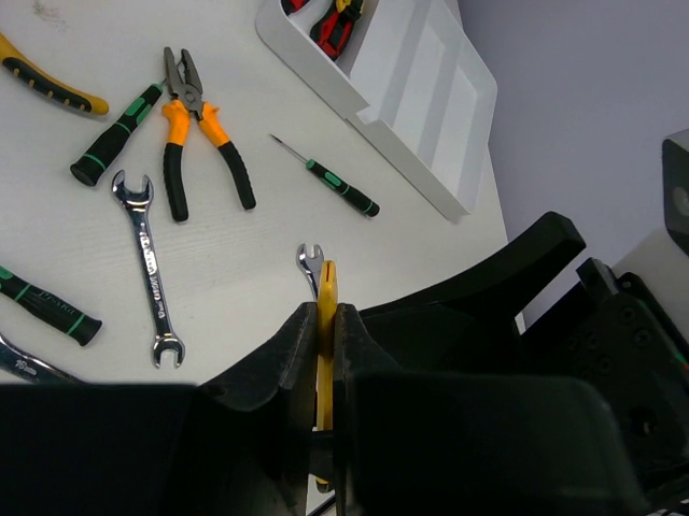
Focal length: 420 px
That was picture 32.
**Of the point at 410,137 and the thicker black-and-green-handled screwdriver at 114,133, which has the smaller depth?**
The thicker black-and-green-handled screwdriver at 114,133.

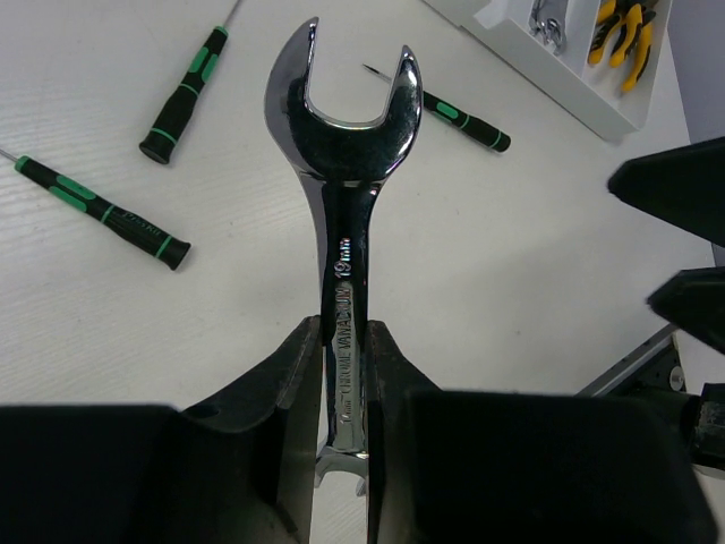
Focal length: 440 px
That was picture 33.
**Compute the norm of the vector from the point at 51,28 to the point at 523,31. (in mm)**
340 mm.

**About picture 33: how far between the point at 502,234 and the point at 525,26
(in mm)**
197 mm.

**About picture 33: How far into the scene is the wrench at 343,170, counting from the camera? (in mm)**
111 mm.

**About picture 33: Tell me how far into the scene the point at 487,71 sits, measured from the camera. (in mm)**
397 mm.

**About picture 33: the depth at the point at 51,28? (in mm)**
245 mm.

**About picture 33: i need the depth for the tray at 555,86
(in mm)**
417 mm.

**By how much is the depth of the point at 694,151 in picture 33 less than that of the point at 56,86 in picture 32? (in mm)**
122 mm.

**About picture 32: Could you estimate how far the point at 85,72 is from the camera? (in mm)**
294 mm.

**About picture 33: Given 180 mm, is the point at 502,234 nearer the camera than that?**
Nope.

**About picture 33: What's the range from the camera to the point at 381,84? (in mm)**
345 mm.

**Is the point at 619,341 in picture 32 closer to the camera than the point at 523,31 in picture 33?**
Yep.

